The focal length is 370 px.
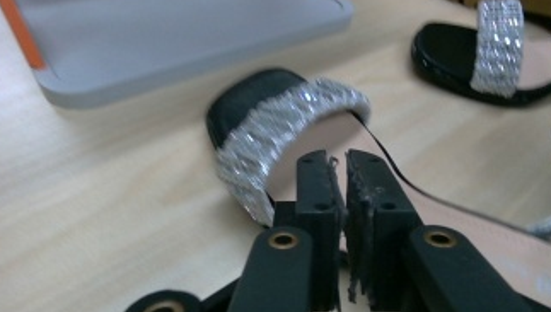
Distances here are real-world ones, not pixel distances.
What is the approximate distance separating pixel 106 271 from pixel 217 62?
15.0 cm

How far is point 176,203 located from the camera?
0.188m

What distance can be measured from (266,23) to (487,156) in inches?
7.29

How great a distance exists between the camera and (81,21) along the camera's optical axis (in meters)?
0.262

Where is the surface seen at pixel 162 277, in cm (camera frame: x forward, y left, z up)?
(16.4, 4.8, -5.2)

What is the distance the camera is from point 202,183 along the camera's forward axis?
0.197 metres

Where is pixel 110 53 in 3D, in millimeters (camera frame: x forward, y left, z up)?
(242, 103, 64)

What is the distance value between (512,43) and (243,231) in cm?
22.8

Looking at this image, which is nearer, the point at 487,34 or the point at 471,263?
the point at 471,263

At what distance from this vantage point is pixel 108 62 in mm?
236

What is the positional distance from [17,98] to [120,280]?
133 mm

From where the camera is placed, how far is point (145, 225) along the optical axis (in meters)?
0.179

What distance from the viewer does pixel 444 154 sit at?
22.9 cm

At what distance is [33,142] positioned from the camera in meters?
0.204

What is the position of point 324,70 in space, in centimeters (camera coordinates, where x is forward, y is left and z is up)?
(27.2, -3.7, 6.3)

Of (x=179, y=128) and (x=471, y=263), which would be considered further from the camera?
(x=179, y=128)

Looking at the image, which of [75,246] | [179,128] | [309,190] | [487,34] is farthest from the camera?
[487,34]

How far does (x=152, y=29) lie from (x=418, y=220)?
0.243 metres

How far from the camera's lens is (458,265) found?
0.198 ft

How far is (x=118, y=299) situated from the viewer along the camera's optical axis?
157 mm

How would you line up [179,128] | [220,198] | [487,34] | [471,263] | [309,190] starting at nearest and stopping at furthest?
[471,263], [309,190], [220,198], [179,128], [487,34]

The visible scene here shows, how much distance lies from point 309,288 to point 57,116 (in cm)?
20.8

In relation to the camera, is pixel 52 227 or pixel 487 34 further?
pixel 487 34
